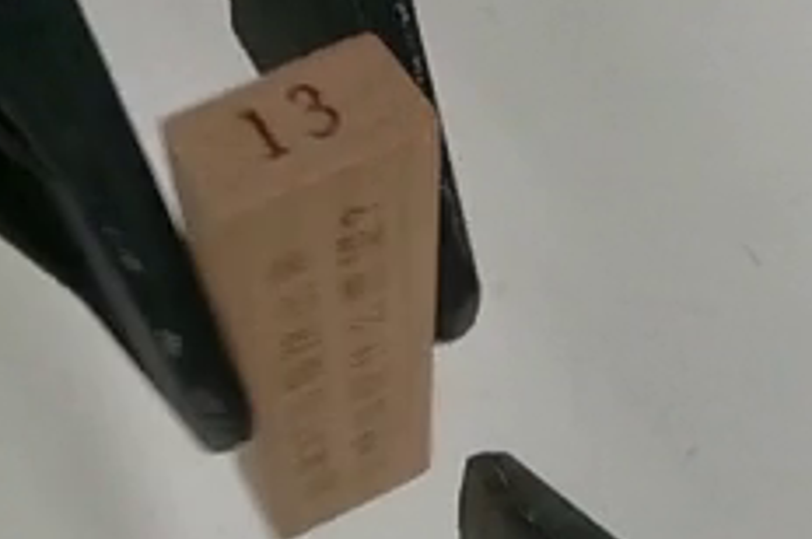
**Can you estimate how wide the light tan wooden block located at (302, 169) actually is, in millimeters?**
25

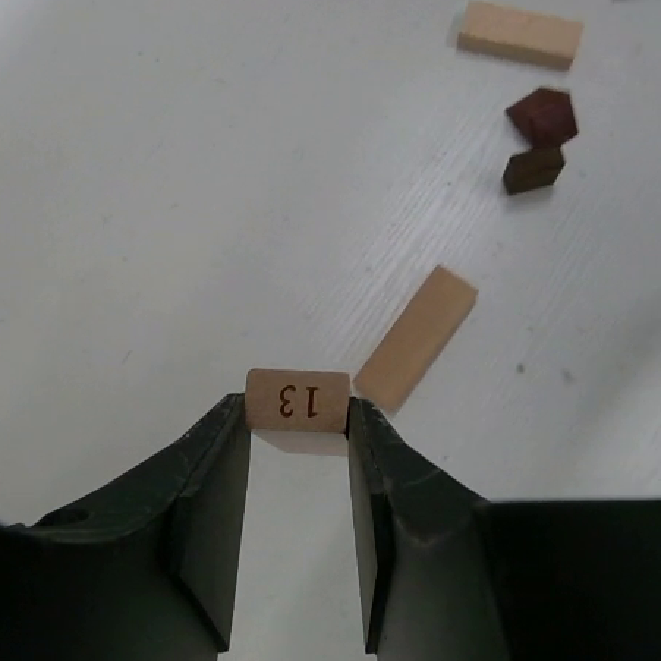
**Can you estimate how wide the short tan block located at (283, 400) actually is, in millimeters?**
14

